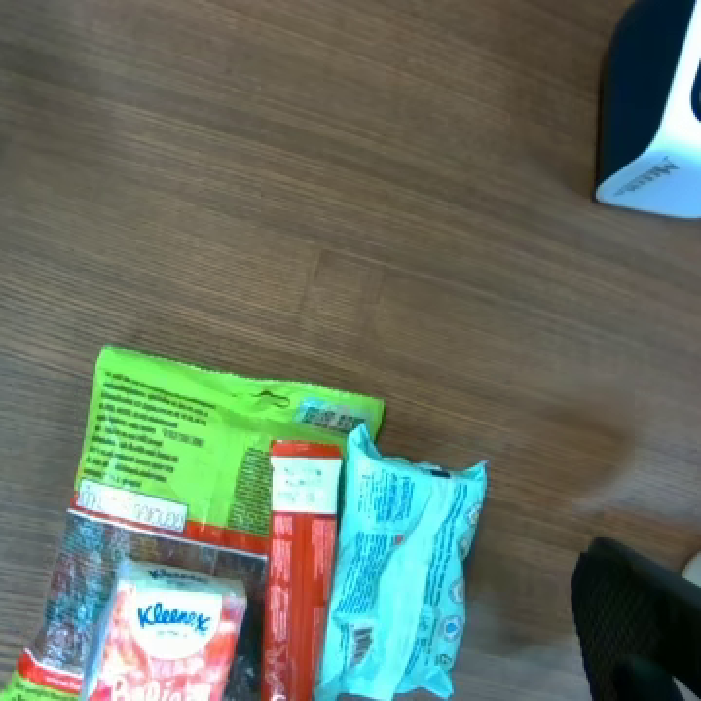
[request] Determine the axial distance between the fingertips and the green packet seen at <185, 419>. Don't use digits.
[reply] seventeen centimetres
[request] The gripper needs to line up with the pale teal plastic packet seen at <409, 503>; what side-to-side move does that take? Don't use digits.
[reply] right by seven centimetres
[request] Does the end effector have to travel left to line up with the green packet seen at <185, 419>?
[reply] yes
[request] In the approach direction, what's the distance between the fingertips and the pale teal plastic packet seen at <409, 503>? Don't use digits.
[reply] sixteen centimetres
